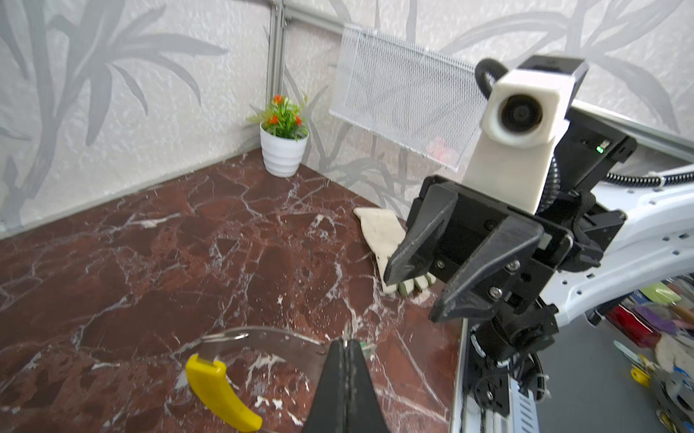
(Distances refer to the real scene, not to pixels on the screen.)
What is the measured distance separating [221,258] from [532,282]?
46.2cm

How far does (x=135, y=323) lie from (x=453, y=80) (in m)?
0.701

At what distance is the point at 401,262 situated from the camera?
14.2 cm

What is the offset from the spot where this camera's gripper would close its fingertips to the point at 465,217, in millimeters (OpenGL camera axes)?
(86, 50, -79)

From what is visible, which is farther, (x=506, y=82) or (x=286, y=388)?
(x=286, y=388)

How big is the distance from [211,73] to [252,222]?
373 mm

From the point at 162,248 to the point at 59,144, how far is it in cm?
23.9

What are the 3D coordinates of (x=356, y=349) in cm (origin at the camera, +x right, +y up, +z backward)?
(0.4, -4.4, -8.5)

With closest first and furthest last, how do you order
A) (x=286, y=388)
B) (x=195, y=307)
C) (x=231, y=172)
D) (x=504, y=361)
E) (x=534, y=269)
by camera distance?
(x=534, y=269)
(x=286, y=388)
(x=195, y=307)
(x=504, y=361)
(x=231, y=172)

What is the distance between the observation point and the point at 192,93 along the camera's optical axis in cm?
58.4

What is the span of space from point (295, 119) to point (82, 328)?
1.727ft

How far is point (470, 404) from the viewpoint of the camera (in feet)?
1.233

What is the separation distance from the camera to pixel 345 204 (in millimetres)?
687

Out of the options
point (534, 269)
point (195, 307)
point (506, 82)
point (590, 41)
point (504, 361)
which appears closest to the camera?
point (506, 82)

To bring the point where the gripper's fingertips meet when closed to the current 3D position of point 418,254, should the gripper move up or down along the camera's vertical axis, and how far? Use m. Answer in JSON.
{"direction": "up", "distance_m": 0.025}

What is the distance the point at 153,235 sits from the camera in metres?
0.451

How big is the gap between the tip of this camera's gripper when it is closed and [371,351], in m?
0.339

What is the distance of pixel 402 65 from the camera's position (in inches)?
22.14

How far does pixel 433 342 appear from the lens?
1.441ft

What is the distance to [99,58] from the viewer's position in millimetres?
421

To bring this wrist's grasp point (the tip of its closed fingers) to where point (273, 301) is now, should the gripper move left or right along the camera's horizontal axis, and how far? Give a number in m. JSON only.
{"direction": "left", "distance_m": 0.123}

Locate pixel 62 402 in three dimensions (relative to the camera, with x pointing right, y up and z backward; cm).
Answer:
(-31.3, -19.3, -26.8)

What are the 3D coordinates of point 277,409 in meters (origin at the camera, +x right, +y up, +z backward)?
(-0.087, -0.233, -0.312)

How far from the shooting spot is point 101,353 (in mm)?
307

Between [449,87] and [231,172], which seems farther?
[231,172]

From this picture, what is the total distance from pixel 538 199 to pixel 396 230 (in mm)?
489

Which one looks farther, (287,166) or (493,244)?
(287,166)
